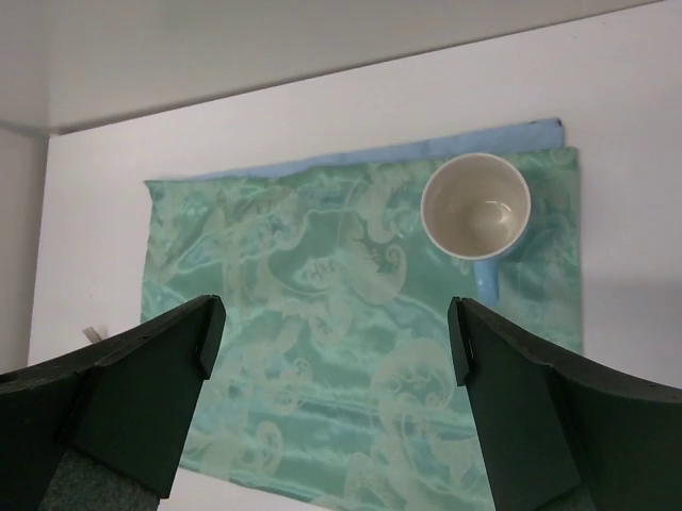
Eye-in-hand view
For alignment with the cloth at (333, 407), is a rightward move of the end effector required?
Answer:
no
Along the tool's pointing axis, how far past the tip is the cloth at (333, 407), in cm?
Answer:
about 8.3 centimeters
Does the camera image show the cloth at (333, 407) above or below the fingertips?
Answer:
below
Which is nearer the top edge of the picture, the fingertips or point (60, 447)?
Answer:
the fingertips
